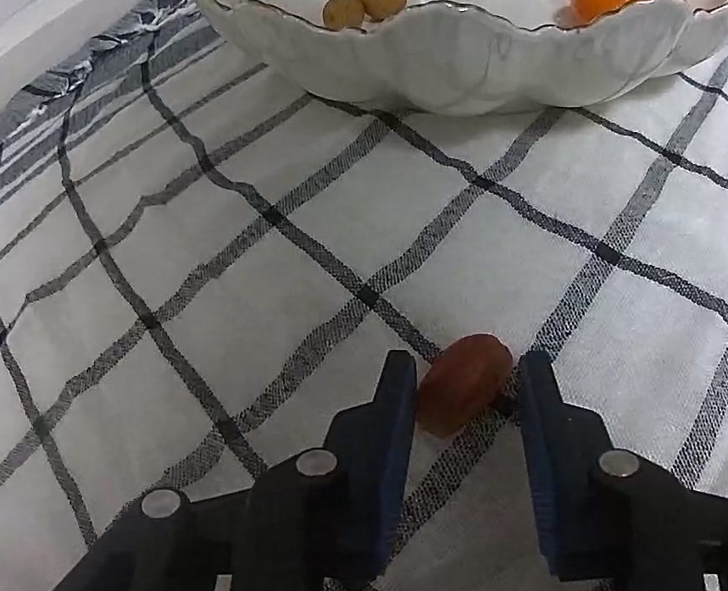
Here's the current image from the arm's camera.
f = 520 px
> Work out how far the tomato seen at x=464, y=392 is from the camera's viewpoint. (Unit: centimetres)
12.5
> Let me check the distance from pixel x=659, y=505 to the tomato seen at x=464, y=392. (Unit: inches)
2.6
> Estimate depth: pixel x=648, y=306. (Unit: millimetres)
137
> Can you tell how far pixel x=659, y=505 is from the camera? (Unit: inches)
2.3
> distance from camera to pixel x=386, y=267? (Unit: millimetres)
164
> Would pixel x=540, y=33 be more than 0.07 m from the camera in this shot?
Yes.
